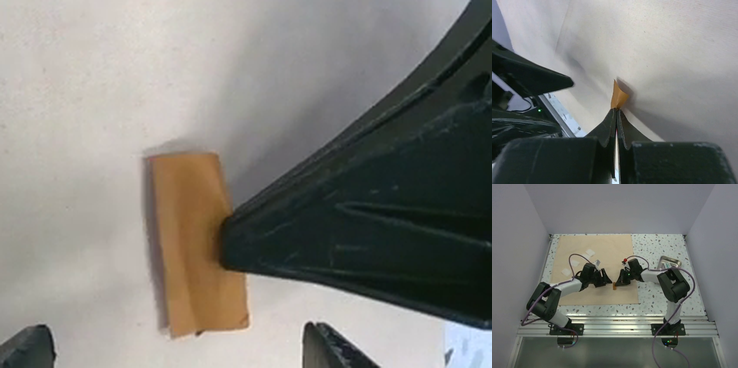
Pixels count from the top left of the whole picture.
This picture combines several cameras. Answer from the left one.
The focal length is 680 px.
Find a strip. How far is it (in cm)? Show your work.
Location: (196, 243)
Opposite edges: (178, 151), (209, 331)
Size in pixels = √((209 - 178)² + (331 - 151)²) = 183 px
Actual size ≈ 5.6 cm
Depth = focal length × actual size / size in pixels = 680 × 5.6 / 183 = 20.8 cm
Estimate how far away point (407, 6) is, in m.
0.251
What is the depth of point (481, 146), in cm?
16.7
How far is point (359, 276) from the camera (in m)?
0.188
